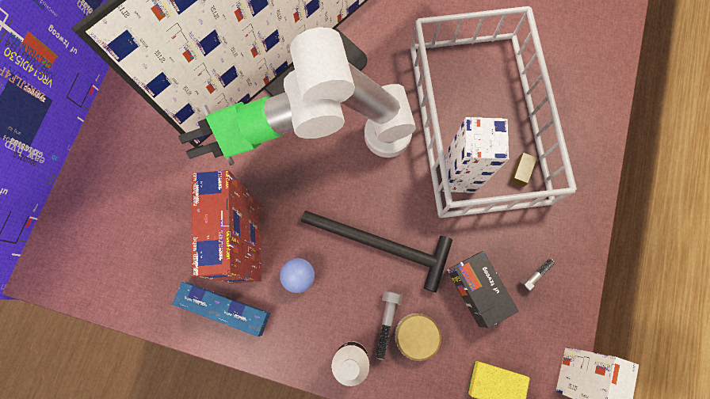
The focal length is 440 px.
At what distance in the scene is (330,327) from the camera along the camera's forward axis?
86.0 cm

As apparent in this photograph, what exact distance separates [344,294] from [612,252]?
28.37 inches

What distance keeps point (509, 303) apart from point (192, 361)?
3.849 feet

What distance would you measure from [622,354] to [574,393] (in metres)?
0.286

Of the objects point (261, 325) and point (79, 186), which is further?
point (79, 186)

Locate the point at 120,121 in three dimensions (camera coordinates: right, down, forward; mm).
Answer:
(-518, -173, 970)

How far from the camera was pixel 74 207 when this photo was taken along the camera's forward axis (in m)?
0.925

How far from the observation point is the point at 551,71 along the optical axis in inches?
38.81

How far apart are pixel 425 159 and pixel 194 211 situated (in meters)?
0.485

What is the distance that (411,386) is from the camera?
832 mm

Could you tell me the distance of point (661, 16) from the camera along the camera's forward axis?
120.7cm

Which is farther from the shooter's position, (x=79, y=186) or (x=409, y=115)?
(x=79, y=186)

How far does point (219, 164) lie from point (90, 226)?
29.3cm

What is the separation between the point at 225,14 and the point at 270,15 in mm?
102

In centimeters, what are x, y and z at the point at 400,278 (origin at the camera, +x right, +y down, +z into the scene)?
(9.1, 15.8, 88.1)

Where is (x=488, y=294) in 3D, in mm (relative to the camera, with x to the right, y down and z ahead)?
(244, 173, 803)

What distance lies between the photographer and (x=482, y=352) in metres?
0.845

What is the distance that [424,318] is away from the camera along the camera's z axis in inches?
32.59

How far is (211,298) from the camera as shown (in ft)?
2.754

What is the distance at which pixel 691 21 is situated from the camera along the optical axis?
105.4 centimetres
